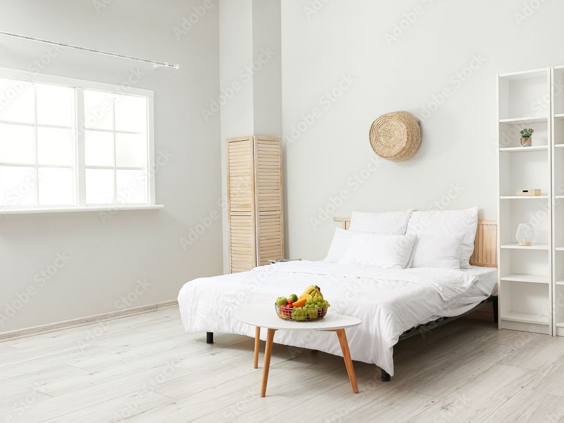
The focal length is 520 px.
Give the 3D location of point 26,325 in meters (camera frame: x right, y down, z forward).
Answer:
(-2.12, 0.94, 4.27)

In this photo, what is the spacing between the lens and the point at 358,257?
176 inches

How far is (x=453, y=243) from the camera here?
14.1 ft

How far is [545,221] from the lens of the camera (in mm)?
4269

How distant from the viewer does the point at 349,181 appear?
5491 millimetres

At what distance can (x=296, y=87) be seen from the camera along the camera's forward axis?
5.92 m

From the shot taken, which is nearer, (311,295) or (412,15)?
(311,295)

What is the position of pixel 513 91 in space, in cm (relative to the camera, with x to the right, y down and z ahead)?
(195, -102, 439)

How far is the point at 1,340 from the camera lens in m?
4.09

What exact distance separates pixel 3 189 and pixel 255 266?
254cm

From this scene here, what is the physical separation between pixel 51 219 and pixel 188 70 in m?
2.20

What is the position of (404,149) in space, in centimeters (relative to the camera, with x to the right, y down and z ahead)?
(115, -58, 487)

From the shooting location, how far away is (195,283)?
13.0ft

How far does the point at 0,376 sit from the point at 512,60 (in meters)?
4.55

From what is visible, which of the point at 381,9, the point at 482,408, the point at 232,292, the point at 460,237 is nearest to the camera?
the point at 482,408

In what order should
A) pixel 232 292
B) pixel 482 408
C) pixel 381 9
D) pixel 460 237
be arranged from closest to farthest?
pixel 482 408
pixel 232 292
pixel 460 237
pixel 381 9

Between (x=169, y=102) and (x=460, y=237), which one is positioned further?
(x=169, y=102)

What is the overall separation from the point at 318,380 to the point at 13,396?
1.75 meters

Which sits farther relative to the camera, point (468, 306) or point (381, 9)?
point (381, 9)

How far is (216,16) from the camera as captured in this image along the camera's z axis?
593 cm

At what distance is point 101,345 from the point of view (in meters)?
3.95

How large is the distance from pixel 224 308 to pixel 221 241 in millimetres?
2311

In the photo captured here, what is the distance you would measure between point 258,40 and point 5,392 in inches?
168
